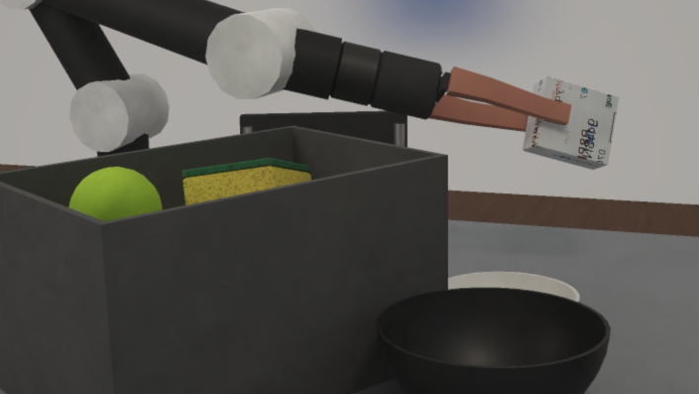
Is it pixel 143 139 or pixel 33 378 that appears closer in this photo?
pixel 33 378

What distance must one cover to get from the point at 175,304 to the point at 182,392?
62 millimetres

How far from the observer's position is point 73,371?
727mm

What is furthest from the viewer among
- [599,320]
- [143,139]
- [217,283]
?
[143,139]

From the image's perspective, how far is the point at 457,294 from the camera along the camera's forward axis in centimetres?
84.7

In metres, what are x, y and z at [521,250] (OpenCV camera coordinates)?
(0.188, 0.059, 1.183)

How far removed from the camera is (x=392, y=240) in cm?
82.1

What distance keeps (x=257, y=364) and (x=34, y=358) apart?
165 mm

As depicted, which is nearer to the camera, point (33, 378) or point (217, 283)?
point (217, 283)

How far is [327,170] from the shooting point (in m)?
0.956

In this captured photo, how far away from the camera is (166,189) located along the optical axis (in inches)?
35.84

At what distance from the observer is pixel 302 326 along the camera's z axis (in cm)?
77.7

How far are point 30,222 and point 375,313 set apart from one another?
263mm

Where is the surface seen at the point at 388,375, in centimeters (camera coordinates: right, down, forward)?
(3.0, 13.9, 84.2)

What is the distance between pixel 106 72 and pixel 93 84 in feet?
0.086

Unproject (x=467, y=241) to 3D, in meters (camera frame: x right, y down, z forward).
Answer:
(0.134, 0.050, 1.222)

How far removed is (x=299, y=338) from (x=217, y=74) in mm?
332

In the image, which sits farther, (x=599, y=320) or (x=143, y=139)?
(x=143, y=139)

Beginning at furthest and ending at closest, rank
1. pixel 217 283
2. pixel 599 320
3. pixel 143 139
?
1. pixel 143 139
2. pixel 599 320
3. pixel 217 283

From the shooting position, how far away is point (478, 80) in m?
1.003

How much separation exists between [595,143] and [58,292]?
1.817ft

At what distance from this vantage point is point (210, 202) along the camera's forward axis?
27.86 inches

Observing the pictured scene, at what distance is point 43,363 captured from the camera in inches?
30.17
